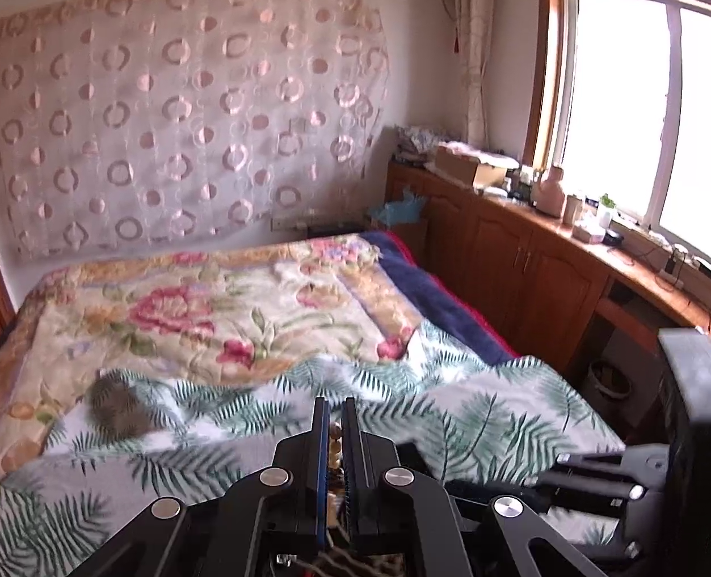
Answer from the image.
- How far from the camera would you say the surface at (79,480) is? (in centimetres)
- About 20.3cm
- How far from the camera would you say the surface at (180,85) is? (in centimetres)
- About 137.9cm
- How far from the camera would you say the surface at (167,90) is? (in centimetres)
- About 136.1cm
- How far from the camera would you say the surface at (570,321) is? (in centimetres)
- About 118.2cm
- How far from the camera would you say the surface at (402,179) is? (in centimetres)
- About 203.7cm
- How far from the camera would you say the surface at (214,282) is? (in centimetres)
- About 107.3cm
